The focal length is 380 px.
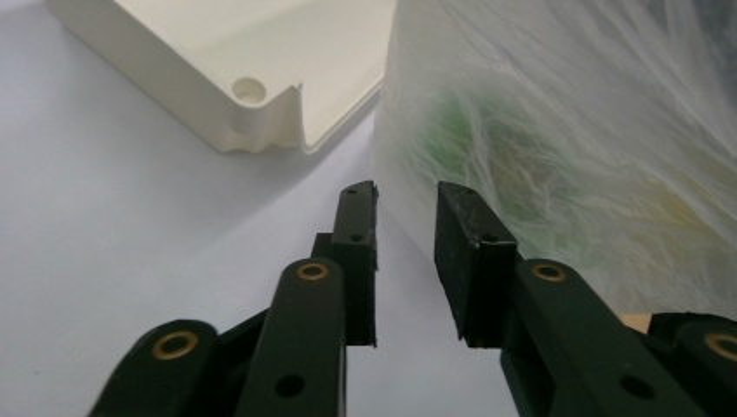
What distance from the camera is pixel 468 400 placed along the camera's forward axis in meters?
0.238

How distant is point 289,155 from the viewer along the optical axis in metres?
0.264

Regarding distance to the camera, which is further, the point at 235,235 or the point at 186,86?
the point at 235,235

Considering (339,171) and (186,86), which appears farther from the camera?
(339,171)

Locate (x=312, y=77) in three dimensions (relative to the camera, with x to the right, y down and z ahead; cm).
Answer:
(-4.5, -10.4, 29.9)

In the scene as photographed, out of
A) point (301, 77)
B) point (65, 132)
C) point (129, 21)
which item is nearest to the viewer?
point (129, 21)

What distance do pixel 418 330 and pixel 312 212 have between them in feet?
0.340

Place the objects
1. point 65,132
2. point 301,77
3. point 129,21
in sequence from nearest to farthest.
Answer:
point 129,21, point 65,132, point 301,77

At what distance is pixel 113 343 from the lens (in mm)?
189

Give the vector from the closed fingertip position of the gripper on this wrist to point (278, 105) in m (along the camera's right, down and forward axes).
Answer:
(-0.055, -0.054, 0.080)

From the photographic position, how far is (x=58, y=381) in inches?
6.93

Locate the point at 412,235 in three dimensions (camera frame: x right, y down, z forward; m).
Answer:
(0.030, 0.018, 0.261)

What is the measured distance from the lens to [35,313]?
0.183 m

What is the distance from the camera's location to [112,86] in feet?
0.788

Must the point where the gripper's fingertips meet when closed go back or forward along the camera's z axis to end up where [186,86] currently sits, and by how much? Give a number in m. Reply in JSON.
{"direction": "forward", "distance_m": 0.081}

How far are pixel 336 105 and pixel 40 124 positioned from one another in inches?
7.31

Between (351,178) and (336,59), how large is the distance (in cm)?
11.2

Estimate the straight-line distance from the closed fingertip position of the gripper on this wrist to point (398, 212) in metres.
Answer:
0.147

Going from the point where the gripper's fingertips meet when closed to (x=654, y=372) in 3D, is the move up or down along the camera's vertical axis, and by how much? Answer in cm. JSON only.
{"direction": "down", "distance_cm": 2.1}

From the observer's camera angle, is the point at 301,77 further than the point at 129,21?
Yes

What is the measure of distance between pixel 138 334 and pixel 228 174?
0.342 ft

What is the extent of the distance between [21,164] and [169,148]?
0.241ft

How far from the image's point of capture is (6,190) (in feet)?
0.655

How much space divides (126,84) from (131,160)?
0.056 m

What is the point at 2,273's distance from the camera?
185 millimetres

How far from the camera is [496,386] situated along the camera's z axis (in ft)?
0.809

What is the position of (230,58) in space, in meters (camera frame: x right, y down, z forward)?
(-0.103, -0.112, 0.280)
